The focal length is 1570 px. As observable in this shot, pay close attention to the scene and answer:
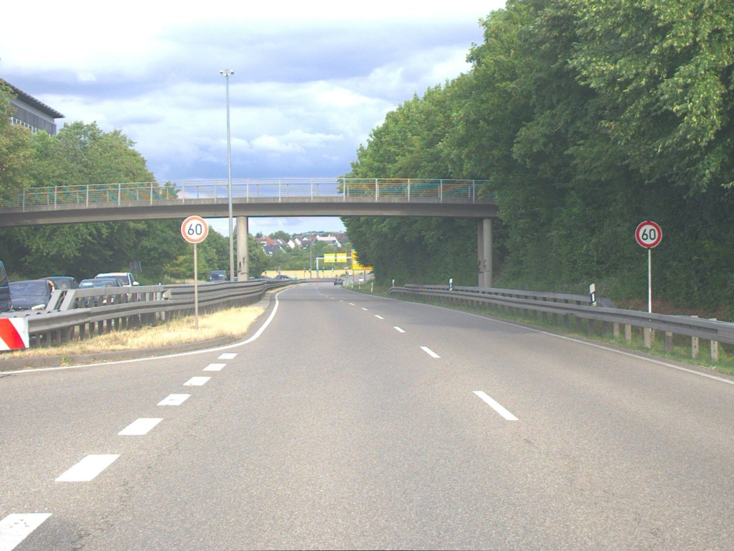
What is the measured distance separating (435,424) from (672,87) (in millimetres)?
12866

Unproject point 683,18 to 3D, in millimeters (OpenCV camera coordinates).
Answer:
(5316, -4285, 26461)

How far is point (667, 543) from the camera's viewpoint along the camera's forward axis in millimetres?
8809

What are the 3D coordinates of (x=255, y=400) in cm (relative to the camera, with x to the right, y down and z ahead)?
(-127, 141, 1789)

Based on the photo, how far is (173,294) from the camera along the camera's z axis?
1938 inches

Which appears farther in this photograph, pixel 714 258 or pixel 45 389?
pixel 714 258

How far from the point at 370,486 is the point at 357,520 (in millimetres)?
1478

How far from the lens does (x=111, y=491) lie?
10654mm

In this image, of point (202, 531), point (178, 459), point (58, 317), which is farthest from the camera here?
point (58, 317)

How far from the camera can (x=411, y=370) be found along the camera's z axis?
23.4 m

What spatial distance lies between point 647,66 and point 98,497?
765 inches

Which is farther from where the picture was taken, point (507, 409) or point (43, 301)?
point (43, 301)

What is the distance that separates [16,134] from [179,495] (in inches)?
2823

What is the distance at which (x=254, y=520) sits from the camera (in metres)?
9.39

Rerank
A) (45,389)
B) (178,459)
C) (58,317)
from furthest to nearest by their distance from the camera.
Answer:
(58,317), (45,389), (178,459)

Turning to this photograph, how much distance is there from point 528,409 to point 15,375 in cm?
770

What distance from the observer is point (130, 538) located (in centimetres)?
874

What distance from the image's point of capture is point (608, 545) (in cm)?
872

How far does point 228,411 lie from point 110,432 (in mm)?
2478

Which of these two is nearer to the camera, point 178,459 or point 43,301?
point 178,459

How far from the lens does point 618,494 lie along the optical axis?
1066 cm

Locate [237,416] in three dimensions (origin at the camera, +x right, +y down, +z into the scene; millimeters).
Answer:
(-1318, 1424, 15979)

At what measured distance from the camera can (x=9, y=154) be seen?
261ft
